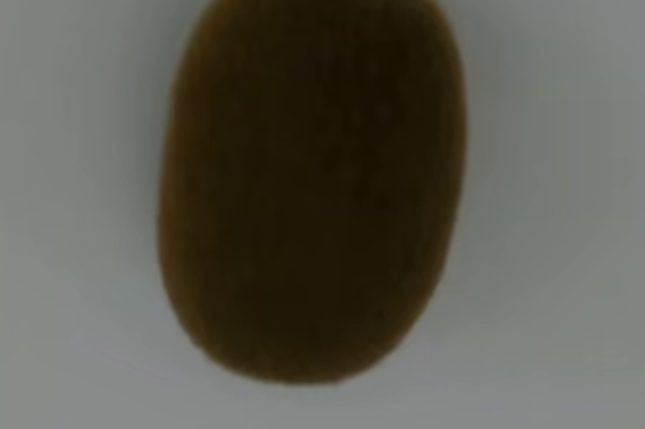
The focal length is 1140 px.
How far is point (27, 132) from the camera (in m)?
0.231
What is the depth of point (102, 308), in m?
0.242
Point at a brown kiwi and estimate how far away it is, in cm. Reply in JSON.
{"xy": [314, 163], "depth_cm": 20.3}
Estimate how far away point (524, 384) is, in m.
0.268
